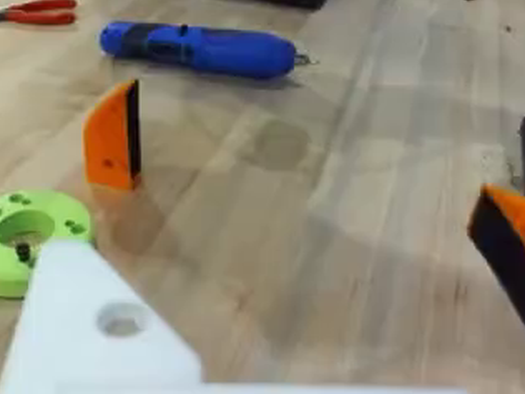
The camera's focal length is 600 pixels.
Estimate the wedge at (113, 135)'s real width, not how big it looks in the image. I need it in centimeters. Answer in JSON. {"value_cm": 4.3}
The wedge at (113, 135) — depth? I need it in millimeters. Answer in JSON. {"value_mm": 445}
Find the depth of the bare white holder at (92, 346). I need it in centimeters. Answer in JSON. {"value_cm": 11.8}
